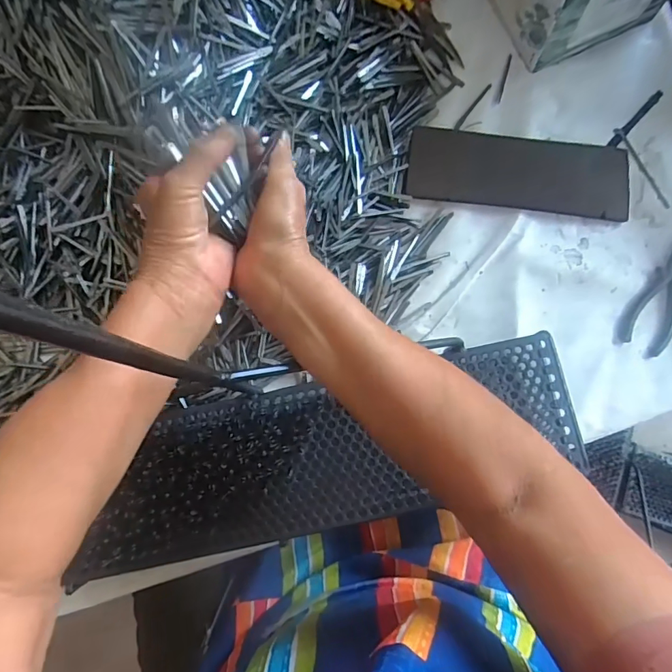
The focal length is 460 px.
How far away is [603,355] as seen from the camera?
538mm

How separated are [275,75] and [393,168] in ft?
0.579

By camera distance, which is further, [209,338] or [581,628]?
[209,338]

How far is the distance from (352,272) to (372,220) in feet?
0.228

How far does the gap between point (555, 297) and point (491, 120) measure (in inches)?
8.87

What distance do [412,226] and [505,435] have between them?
12.88 inches

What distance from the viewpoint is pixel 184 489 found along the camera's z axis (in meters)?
0.424

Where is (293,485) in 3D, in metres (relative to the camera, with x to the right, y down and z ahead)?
(-0.042, 0.147, 0.443)

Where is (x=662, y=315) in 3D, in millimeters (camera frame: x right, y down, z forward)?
(374, -21, 541)

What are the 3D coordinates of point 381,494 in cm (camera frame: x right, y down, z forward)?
(4.4, 15.5, 44.0)

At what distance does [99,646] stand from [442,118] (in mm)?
1234

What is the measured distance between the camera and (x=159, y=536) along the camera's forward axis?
417mm

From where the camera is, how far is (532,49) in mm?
569

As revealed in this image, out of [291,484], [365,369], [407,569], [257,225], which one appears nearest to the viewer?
[365,369]

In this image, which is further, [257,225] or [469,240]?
[469,240]

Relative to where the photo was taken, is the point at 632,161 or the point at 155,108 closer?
the point at 155,108

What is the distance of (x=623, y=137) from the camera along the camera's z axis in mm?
579

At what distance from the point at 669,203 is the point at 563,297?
0.173 m

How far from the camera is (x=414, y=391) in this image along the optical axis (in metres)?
0.295

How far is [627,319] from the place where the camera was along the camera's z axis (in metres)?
0.538

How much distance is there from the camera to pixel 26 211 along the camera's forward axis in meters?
0.514

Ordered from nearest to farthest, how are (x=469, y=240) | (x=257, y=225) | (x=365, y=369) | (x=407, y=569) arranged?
(x=365, y=369) → (x=257, y=225) → (x=407, y=569) → (x=469, y=240)

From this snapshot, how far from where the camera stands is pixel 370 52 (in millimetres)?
579
